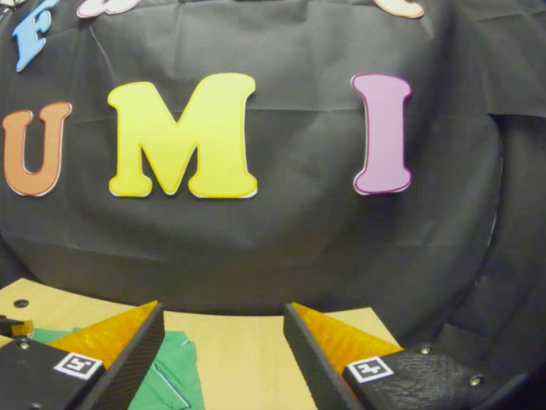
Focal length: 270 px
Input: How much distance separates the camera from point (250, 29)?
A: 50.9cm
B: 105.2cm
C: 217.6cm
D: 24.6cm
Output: A
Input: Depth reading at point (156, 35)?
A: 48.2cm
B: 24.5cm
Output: A
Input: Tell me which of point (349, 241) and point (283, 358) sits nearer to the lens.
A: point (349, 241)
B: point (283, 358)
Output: B
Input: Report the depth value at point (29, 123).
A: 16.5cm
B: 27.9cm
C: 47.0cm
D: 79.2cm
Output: C
